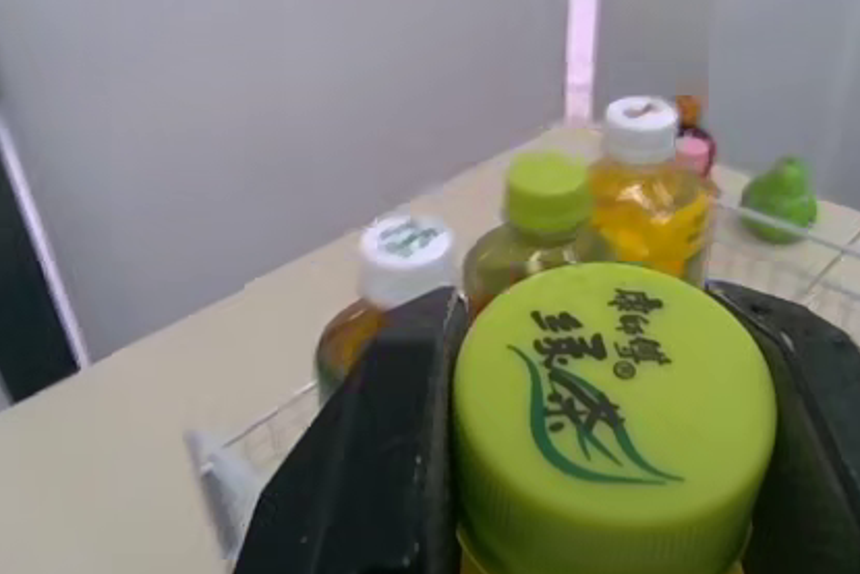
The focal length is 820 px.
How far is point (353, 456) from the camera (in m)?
0.063
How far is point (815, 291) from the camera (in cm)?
67.1
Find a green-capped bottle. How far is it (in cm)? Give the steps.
Pixel: (618, 405)
Endpoints: (460, 495), (756, 492)
Apparent size = sqrt((756 - 460)^2 + (495 - 492)^2) = 296 px
True size: about 2.6 cm
Depth = focal length * true size / apparent size = 820 * 2.6 / 296 = 7.2 cm
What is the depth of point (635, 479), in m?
0.069
